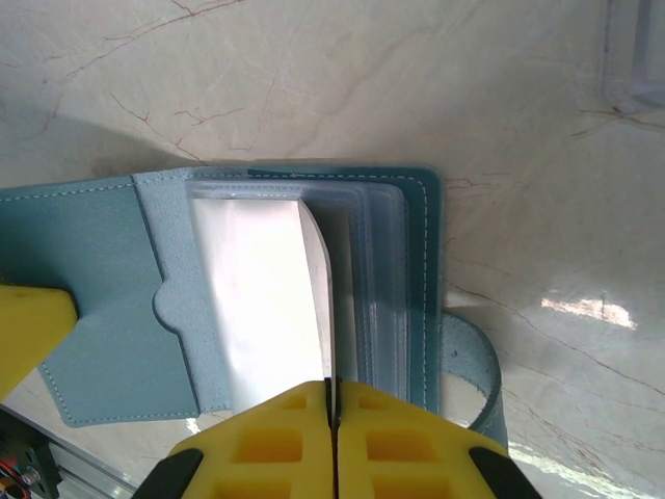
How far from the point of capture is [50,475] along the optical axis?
1.018 ft

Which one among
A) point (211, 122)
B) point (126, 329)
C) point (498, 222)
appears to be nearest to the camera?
point (498, 222)

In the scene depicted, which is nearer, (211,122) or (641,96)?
(641,96)

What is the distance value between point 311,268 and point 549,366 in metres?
0.07

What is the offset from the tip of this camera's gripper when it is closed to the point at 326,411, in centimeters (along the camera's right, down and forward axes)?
(-0.2, -0.6, -1.8)

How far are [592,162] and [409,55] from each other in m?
0.05

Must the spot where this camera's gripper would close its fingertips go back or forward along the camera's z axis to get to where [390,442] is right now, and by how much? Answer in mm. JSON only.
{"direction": "back", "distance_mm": 22}

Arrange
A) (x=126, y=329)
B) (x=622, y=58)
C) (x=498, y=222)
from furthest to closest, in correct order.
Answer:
(x=126, y=329) → (x=498, y=222) → (x=622, y=58)

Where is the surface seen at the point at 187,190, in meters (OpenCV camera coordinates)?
(-0.045, -0.020, 0.132)

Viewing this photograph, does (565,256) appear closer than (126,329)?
Yes

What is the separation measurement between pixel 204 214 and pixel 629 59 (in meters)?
0.12

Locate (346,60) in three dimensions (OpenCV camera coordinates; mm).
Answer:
(5, -47, 101)

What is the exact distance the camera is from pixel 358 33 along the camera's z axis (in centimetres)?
9.7

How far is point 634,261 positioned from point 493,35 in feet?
0.19

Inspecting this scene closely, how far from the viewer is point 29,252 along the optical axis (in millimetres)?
143

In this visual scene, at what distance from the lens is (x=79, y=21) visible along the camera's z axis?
133 mm

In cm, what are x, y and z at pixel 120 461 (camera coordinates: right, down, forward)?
(-13.1, 13.3, 25.6)

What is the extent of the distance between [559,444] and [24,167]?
0.750ft

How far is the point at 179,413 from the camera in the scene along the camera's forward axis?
6.79 inches

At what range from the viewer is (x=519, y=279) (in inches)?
4.06

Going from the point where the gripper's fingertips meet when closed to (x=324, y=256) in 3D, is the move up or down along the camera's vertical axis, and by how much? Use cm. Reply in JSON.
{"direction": "up", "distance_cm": 3.4}

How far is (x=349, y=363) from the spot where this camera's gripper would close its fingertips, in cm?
3.7

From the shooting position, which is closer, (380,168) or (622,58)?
(622,58)

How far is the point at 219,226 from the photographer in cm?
13.1

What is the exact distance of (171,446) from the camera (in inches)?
8.64

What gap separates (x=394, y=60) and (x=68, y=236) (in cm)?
12.2

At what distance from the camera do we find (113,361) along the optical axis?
163 millimetres
